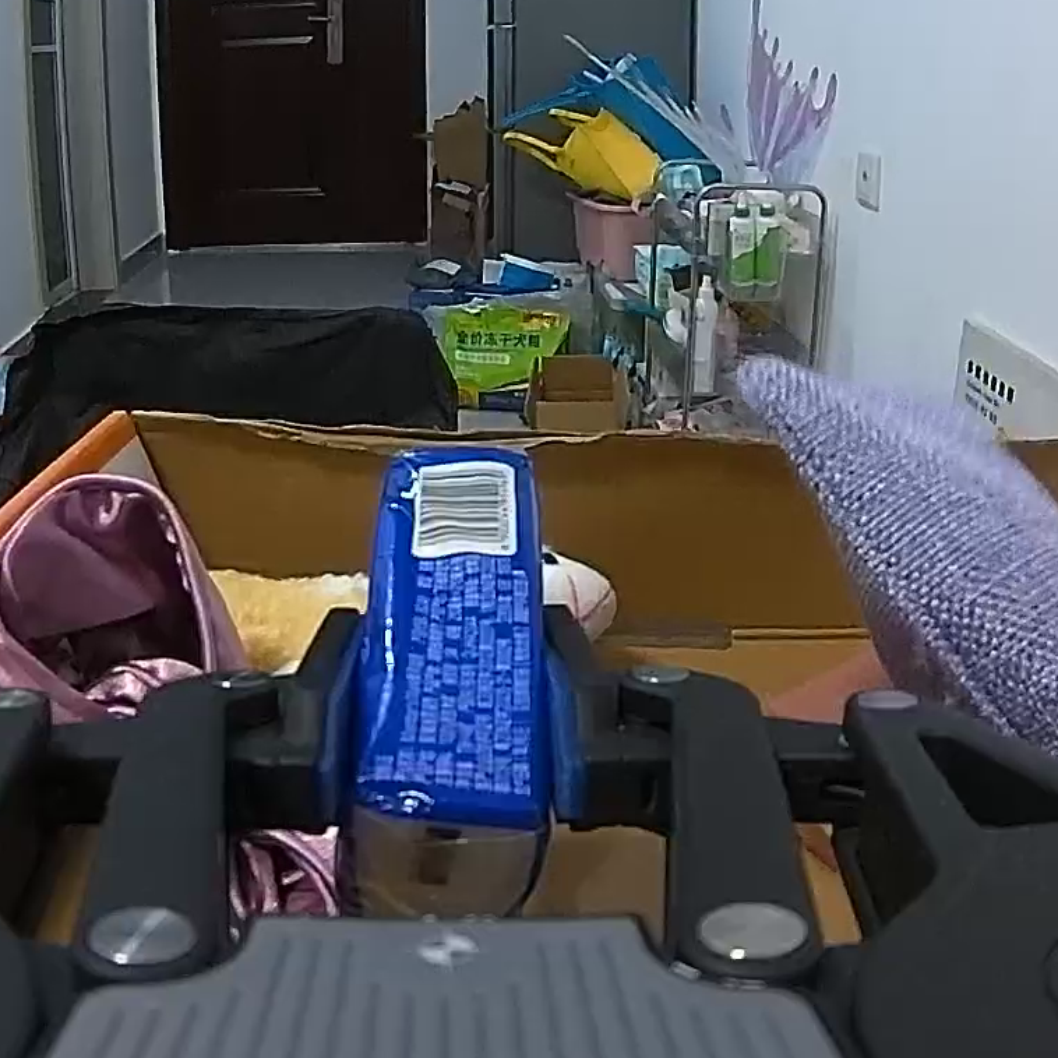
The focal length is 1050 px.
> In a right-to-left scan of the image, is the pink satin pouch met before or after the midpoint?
after
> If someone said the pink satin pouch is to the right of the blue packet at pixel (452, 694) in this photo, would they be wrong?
yes
